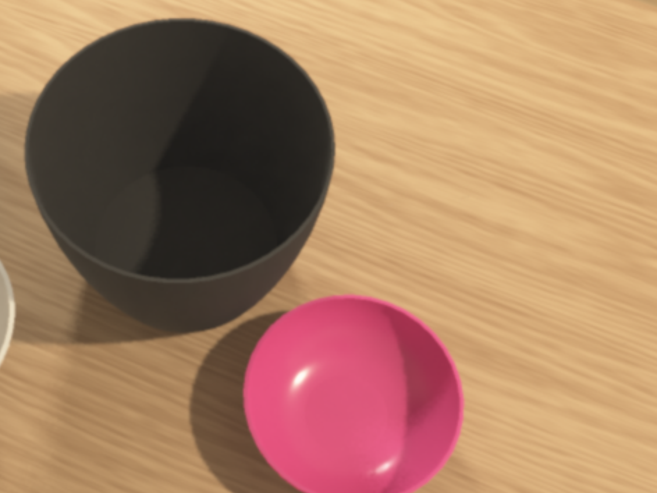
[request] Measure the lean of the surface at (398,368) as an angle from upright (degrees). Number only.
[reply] 54
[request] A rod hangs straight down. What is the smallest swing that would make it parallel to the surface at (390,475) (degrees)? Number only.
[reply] 50
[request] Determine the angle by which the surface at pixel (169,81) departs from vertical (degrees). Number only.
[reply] 9
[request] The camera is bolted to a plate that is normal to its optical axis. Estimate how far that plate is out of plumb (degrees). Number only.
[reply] 63
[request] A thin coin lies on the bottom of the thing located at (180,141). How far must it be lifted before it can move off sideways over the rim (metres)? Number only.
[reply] 0.16
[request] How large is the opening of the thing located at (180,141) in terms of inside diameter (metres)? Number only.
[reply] 0.21
